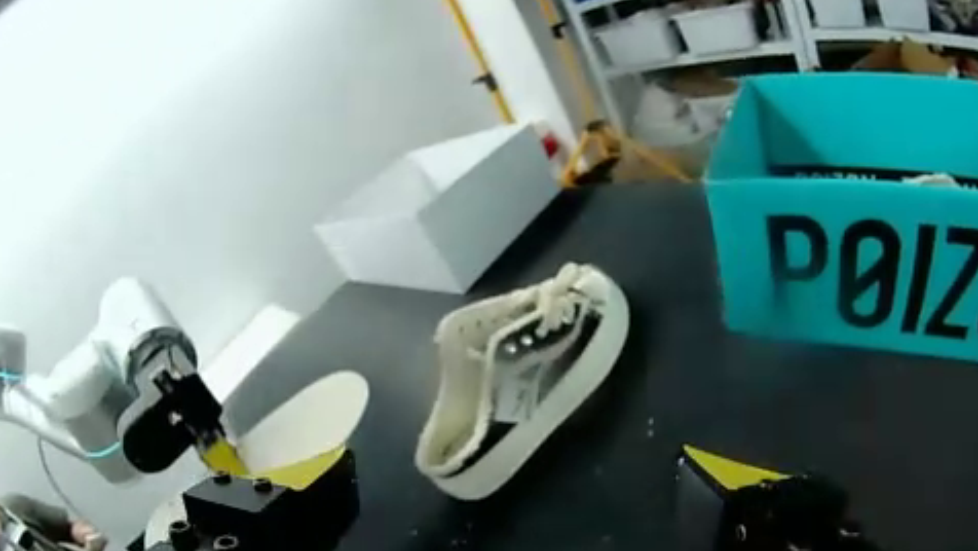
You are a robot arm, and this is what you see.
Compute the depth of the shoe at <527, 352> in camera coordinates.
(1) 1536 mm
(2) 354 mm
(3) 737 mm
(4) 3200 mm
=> (2) 354 mm
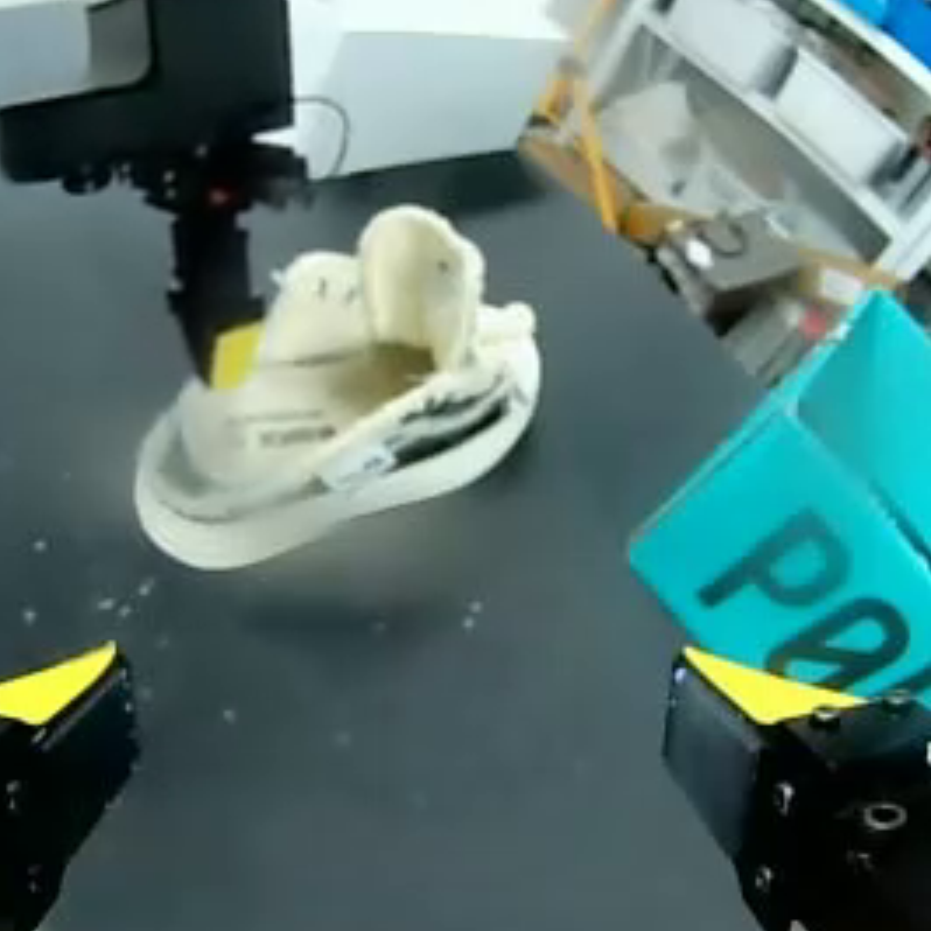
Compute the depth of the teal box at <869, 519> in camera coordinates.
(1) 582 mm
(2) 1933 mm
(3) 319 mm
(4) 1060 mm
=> (3) 319 mm
